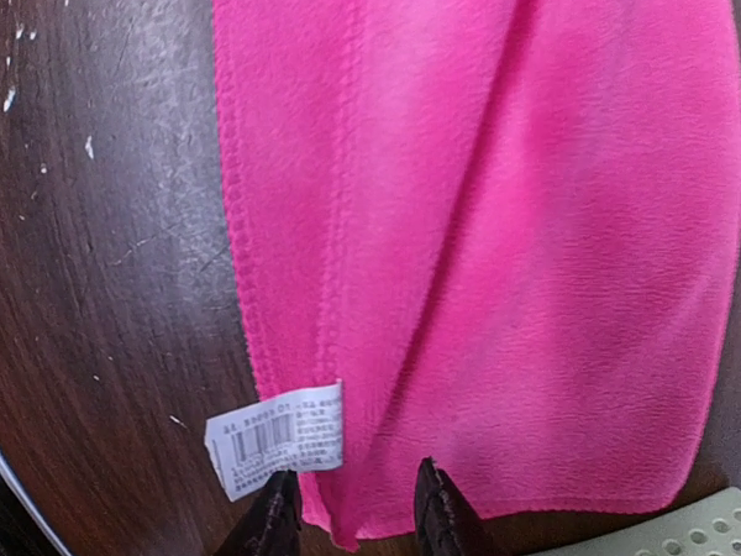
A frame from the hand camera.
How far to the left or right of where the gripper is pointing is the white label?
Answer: Left 1.9 centimetres
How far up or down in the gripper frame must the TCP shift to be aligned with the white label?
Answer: Up 1.4 centimetres
